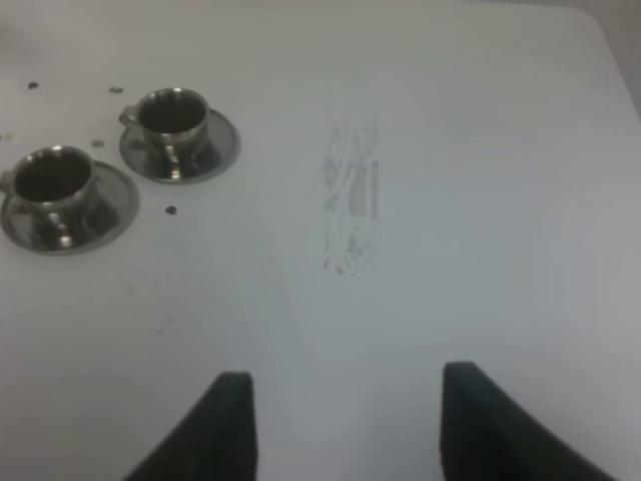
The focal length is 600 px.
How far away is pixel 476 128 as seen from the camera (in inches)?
21.32

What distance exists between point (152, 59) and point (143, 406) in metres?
0.358

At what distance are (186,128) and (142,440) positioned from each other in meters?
0.248

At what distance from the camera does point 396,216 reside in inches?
18.55

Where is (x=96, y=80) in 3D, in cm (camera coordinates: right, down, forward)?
(-20.5, -15.2, 56.4)

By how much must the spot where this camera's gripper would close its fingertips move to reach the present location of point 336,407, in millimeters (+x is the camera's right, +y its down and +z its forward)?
(6, 69, 250)

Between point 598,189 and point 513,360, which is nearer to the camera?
point 513,360

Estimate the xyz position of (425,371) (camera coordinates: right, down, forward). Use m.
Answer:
(0.068, 0.081, 0.388)

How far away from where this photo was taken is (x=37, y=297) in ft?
1.357

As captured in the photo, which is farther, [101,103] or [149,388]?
[101,103]

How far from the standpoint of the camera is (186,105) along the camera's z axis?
0.488 metres

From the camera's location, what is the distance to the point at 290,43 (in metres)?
0.616

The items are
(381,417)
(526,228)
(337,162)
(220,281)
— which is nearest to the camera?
(381,417)

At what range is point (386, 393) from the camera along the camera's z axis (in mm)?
377

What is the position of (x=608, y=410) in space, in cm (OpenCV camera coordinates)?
(4.8, 2.8, 10.2)

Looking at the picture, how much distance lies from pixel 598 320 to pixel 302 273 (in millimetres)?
206

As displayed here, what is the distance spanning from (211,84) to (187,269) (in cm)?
21.5

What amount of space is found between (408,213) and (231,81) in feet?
0.732

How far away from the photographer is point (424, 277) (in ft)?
1.426

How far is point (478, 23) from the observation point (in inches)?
25.64

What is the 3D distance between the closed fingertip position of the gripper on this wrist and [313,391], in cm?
26.4

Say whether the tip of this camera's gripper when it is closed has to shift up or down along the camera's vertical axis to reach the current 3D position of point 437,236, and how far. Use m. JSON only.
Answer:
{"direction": "up", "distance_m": 0.036}

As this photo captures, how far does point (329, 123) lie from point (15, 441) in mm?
343

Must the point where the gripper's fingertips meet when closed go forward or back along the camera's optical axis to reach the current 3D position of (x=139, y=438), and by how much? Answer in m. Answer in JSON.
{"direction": "forward", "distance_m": 0.232}

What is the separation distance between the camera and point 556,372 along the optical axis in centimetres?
39.0

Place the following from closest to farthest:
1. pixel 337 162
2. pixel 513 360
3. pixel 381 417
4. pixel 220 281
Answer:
pixel 381 417 → pixel 513 360 → pixel 220 281 → pixel 337 162

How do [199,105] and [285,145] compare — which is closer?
[199,105]
